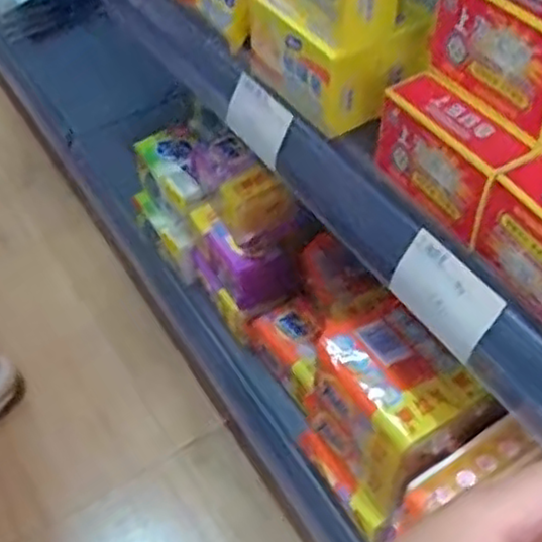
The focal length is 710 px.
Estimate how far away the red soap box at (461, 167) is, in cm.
40.5
